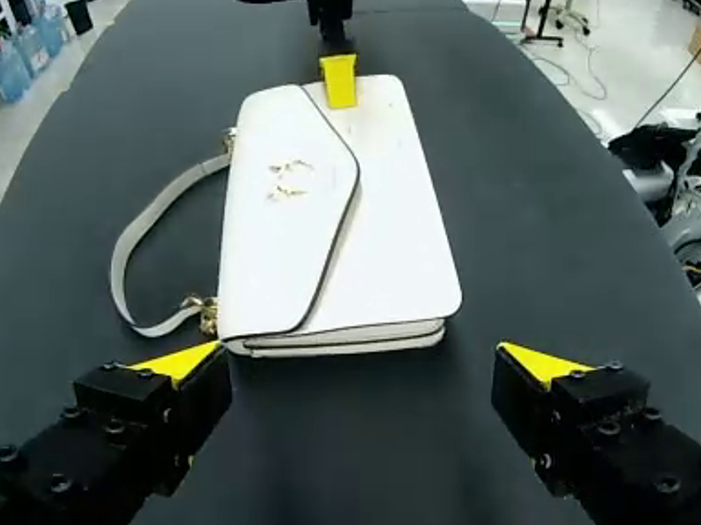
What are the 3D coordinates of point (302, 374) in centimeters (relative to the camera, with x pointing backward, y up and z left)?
(-23.9, -7.2, 3.1)

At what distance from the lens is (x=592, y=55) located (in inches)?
76.72

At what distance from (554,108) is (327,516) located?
17.52 inches

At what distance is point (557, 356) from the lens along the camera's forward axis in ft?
0.771

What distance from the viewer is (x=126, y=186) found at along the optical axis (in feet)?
1.086

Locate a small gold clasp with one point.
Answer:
(209,314)

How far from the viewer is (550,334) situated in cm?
24.3

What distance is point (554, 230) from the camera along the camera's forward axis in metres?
0.288

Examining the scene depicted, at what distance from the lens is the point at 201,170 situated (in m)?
0.334

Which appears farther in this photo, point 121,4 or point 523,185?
point 121,4

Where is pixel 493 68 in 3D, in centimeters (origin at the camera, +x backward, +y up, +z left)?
(-41.7, 24.0, -18.1)

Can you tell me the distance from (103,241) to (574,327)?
391mm

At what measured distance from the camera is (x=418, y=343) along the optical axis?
0.224 m

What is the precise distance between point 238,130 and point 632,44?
3.371 meters

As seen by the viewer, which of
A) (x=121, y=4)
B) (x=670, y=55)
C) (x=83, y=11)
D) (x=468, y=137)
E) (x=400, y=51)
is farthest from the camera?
(x=121, y=4)

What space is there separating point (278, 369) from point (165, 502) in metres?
0.123

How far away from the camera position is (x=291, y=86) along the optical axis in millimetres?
292

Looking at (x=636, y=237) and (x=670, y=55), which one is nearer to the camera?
(x=636, y=237)
